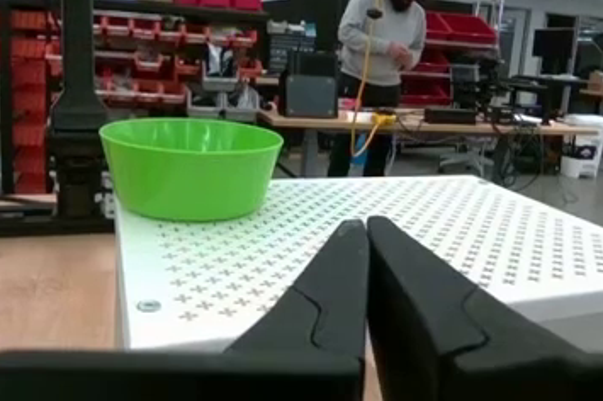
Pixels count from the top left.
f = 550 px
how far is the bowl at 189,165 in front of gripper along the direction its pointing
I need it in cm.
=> 19.3
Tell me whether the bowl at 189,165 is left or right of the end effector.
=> left
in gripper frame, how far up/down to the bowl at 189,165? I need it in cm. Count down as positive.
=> 6.5
